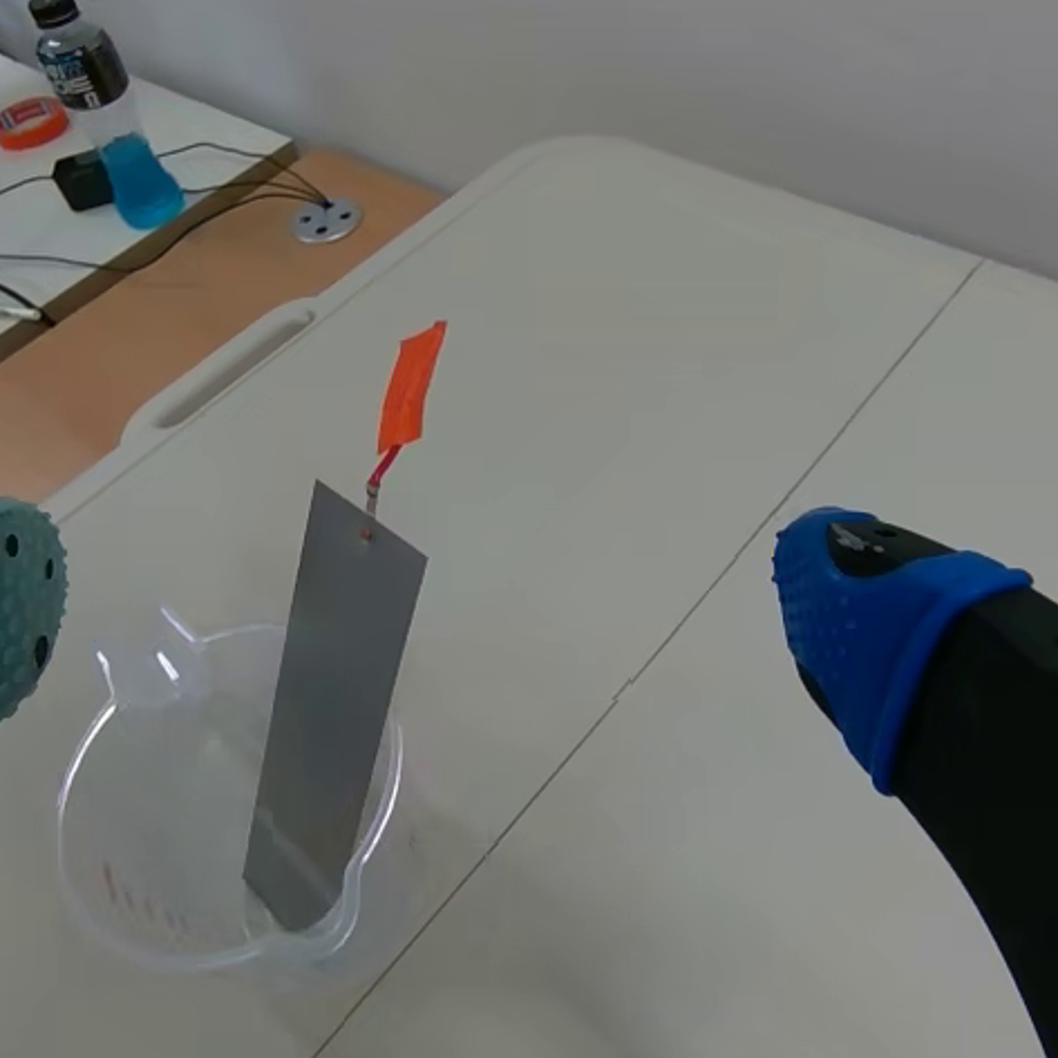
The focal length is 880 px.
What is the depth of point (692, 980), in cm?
26.2
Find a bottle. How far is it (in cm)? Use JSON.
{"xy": [77, 52], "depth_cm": 78.7}
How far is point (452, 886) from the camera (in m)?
0.287
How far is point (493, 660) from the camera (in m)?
0.334
